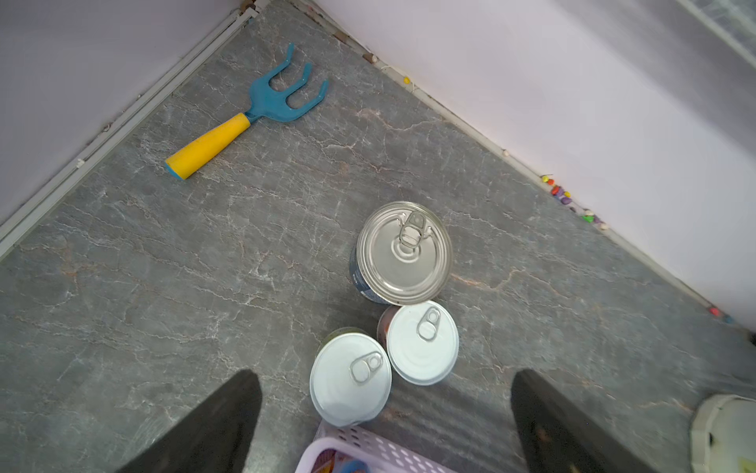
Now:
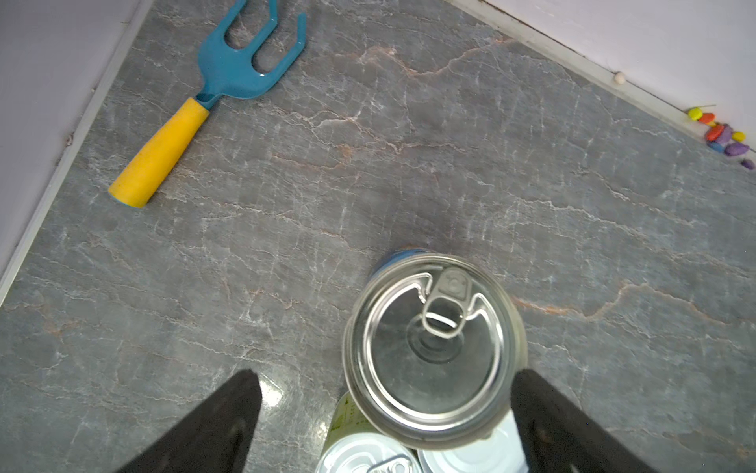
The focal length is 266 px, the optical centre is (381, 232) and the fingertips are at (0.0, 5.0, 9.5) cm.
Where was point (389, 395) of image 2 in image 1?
[379, 275]
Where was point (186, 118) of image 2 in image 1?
[235, 124]
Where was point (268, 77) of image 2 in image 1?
[296, 111]
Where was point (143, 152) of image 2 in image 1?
[200, 140]
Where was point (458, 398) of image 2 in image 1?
[417, 280]
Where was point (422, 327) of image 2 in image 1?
[400, 239]
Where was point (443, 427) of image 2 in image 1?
[409, 298]
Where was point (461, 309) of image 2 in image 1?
[420, 232]
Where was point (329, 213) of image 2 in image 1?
[328, 204]
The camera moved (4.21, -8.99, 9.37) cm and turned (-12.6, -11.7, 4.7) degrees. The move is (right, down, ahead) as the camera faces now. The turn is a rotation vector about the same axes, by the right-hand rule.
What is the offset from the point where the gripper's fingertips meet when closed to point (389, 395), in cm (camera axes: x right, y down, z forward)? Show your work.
Match in image 1: (379, 275)
Lens distortion: small
Corrected for the turn = (379, 275) rotated by (12.6, 11.7, -4.7) degrees = (435, 214)
Disparity in y = 214 - 395 = -181 px
Pixels from centre = 214 - 232 = -18 px
Depth = (focal length · move down - pixels from centre · move ahead) / disparity = (266 · (-8.99) - (-18) · 9.37) / (-181) = (-2391.34 - (-168.66)) / (-181) = -2222.68 / (-181) = 12.3 cm
Right of the camera ≈ 0.4 cm
Down from the camera ≈ 7.0 cm
Offset = (right, down, depth) - fingertips = (0.4, 7.0, 12.3) - (0.0, 5.0, 9.5) = (0.4, 2.0, 2.8) cm
Between the fingers? no
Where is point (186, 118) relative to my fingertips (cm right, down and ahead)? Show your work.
Match in image 1: (235, 124)
Lens distortion: small
Corrected for the turn = (235, 124) rotated by (12.6, 11.7, -4.7) degrees = (277, 74)
Disparity in x = 277 - 186 = 91 px
Pixels from centre = 277 - 381 = -104 px
Depth = (focal length · move right - pixels from centre · move ahead) / disparity = (266 · 4.21 - (-104) · 9.37) / 91 = (1119.86 - (-974.48)) / 91 = 2094.34 / 91 = 23.0 cm
Right of the camera ≈ -16.9 cm
Down from the camera ≈ -9.3 cm
Offset = (right, down, depth) - fingertips = (-16.9, -9.3, 23.0) - (0.0, 5.0, 9.5) = (-16.9, -14.3, 13.5) cm
Between the fingers? no
